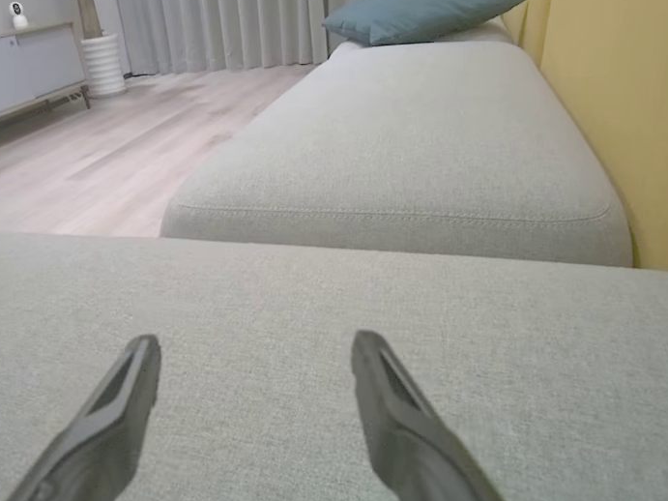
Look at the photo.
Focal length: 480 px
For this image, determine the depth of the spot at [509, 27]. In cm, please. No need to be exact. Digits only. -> 185
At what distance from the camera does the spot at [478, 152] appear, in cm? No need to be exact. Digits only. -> 63
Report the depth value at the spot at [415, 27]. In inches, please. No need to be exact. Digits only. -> 61
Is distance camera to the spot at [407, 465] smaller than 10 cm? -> Yes.
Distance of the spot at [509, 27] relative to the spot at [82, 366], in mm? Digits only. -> 1935
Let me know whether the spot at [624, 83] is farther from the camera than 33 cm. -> Yes.
